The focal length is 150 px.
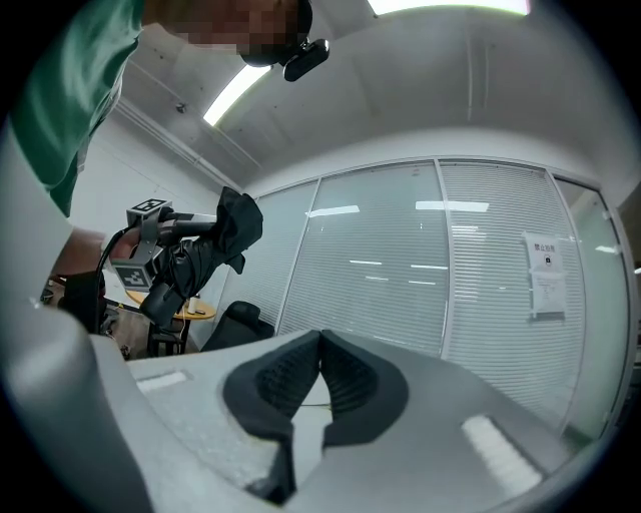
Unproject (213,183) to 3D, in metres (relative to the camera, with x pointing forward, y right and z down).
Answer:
(2.464, -2.152, -1.442)

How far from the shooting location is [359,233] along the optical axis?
105.3 centimetres

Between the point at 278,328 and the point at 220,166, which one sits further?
the point at 220,166

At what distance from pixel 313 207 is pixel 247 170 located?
2403mm

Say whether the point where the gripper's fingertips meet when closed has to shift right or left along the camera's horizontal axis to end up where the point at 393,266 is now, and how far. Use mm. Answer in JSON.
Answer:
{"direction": "right", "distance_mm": 434}

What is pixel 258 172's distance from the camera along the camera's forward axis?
245.8cm

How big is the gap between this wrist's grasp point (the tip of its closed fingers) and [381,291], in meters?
0.831

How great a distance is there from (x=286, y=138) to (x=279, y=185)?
111.2cm

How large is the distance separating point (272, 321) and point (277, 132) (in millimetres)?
2792

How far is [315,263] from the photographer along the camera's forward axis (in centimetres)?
114.5

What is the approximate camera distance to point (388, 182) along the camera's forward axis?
1.085 metres

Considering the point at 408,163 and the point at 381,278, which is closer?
the point at 381,278

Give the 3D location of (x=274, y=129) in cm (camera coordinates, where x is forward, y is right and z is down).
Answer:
(203.4, -78.8, -211.6)

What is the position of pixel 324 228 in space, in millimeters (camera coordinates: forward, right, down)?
(1231, 15, -226)

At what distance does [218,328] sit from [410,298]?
4.728 feet

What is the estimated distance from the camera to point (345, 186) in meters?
1.291

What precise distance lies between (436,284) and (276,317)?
112.8cm

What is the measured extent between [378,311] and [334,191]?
42.18 inches

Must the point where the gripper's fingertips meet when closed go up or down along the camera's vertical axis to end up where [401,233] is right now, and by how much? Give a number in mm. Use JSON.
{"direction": "up", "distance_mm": 197}

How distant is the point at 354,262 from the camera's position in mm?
996

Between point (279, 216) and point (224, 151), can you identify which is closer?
point (279, 216)

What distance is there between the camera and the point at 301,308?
1064 mm

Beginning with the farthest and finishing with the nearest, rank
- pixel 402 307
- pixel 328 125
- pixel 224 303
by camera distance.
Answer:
1. pixel 328 125
2. pixel 224 303
3. pixel 402 307

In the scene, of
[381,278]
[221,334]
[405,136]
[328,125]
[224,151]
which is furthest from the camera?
[224,151]

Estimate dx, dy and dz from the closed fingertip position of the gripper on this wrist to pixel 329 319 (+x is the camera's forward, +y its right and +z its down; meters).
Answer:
(0.831, 0.051, 0.354)

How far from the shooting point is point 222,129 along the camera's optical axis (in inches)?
79.29

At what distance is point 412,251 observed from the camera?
0.831m
